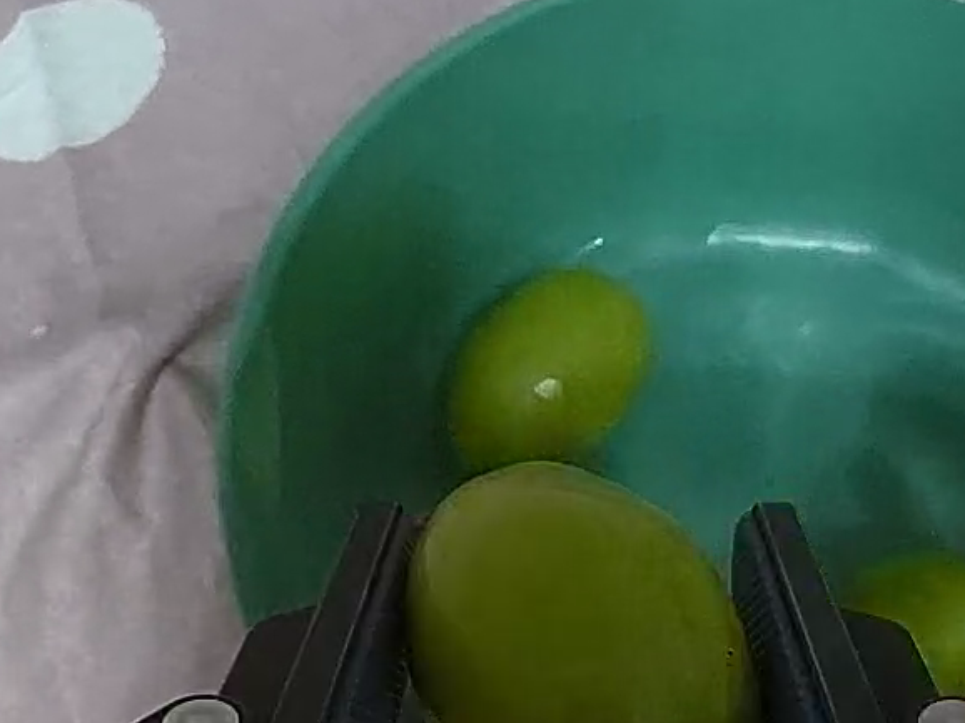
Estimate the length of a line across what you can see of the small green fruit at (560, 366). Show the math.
Actual span ≈ 4.2 cm
Edge pixels: (451, 378), (651, 357)
Span in the image = √((651 − 451)² + (378 − 357)²) = 201 px
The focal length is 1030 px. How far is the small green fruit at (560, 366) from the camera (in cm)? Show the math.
Depth = focal length × actual span ÷ span in the image = 1030 × 4.2 ÷ 201 = 21.5 cm
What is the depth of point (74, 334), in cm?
20.5
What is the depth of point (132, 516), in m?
0.189
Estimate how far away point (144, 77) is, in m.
0.288
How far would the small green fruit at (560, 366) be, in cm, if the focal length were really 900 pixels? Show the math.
Depth = focal length × actual span ÷ span in the image = 900 × 4.2 ÷ 201 = 18.8 cm
